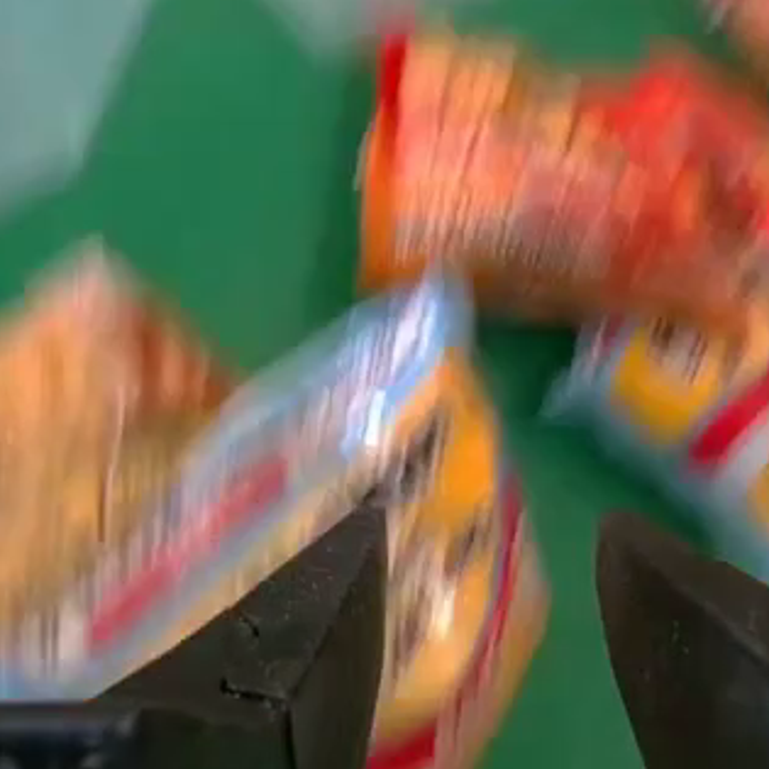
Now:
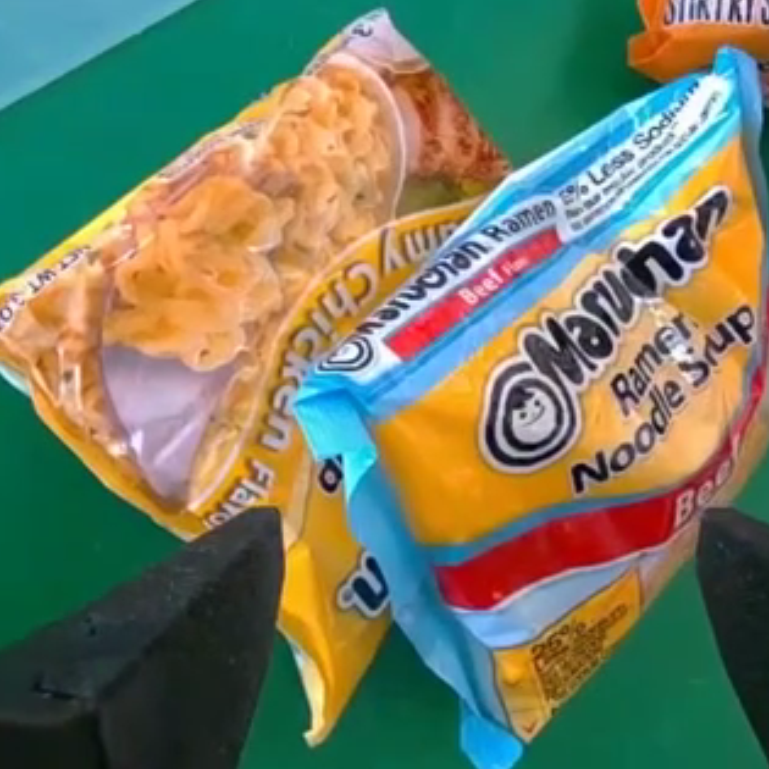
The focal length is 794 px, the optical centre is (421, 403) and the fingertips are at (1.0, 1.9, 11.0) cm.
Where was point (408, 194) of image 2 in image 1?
[127, 450]
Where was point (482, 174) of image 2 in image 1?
[208, 404]
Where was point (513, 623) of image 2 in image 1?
out of view
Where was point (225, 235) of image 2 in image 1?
out of view
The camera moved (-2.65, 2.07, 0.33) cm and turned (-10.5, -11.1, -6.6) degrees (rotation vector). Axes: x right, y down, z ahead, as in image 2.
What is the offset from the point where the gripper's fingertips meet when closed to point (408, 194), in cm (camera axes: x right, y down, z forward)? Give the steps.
Match in image 1: (127, 450)
Lens distortion: small
Corrected for the turn = (127, 450) rotated by (10.5, 11.1, 6.6) degrees = (295, 281)
Parallax in x = 295 − 408 = -113 px
Pixels from centre = 295 − 421 = -126 px
Depth = (focal length × move right − pixels from centre × move ahead) / parallax = (794 × (-2.65) − (-126) × 0.33) / (-113) = (-2104.1 − (-41.58)) / (-113) = -2062.52 / (-113) = 18.3 cm
Right of the camera = (x − centre x) × depth / focal length = (408 − 421) × 18.3 / 794 = -0.3 cm
Down from the camera = (y − centre y) × depth / focal length = (194 − 403) × 18.3 / 794 = -4.8 cm
Offset = (right, down, depth) − fingertips = (-0.3, -4.8, 18.3) − (1.0, 1.9, 11.0) = (-1.3, -6.7, 7.3) cm
Would the fingertips close on that exact spot? no
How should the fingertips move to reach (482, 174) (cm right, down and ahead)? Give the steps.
Match in image 1: (208, 404)
Lens distortion: small
Corrected for the turn = (208, 404) rotated by (10.5, 11.1, 6.6) degrees = (374, 243)
Parallax in x = 374 − 482 = -108 px
Pixels from centre = 374 − 421 = -47 px
Depth = (focal length × move right − pixels from centre × move ahead) / parallax = (794 × (-2.65) − (-47) × 0.33) / (-108) = (-2104.1 − (-15.51)) / (-108) = -2088.59 / (-108) = 19.3 cm
Right of the camera = (x − centre x) × depth / focal length = (482 − 421) × 19.3 / 794 = 1.5 cm
Down from the camera = (y − centre y) × depth / focal length = (174 − 403) × 19.3 / 794 = -5.6 cm
Offset = (right, down, depth) − fingertips = (1.5, -5.6, 19.3) − (1.0, 1.9, 11.0) = (0.5, -7.5, 8.3) cm
Would the fingertips close on that exact spot? no
